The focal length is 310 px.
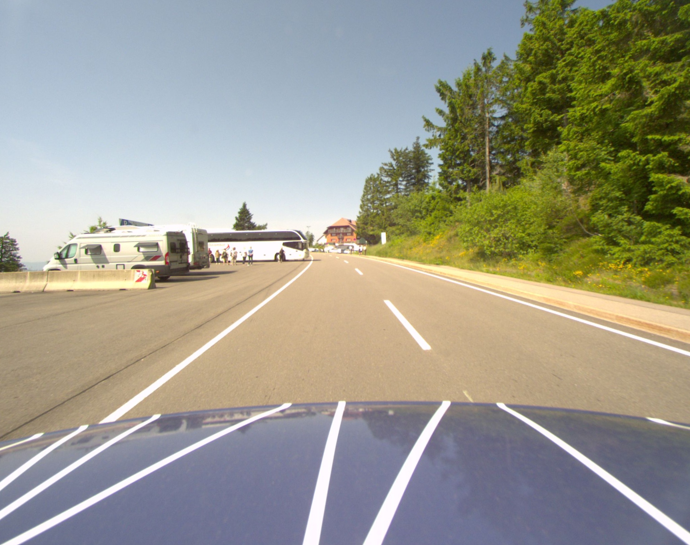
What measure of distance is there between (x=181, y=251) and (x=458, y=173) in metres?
26.7

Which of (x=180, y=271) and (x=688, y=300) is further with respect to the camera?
(x=180, y=271)

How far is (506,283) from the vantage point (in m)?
12.0

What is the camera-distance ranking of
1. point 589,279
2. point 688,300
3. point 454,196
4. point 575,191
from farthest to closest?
point 454,196, point 575,191, point 589,279, point 688,300

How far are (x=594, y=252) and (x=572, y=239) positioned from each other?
9.39ft

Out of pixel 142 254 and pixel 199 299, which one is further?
pixel 142 254

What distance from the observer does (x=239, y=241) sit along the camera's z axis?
32603mm

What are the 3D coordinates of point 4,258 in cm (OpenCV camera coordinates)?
(-7511, -323, 6737)

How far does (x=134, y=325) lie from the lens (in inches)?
276

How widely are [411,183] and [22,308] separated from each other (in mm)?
62579

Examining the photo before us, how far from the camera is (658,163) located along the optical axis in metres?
9.14

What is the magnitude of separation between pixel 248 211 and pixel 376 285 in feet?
194

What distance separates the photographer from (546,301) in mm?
8102

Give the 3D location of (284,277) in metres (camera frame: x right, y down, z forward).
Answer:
(-3.33, 0.21, 17.13)

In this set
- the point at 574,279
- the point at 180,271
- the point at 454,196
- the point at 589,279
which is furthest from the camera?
the point at 454,196

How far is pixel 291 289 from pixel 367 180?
217 ft

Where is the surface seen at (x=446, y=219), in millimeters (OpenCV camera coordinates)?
(10400, -5433, 31348)

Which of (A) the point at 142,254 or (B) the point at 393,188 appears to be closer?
(A) the point at 142,254

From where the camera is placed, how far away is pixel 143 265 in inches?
564

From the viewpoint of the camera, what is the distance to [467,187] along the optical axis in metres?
32.3

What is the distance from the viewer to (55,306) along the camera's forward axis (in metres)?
9.72

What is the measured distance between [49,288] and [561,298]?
17918 mm

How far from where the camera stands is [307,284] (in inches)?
535
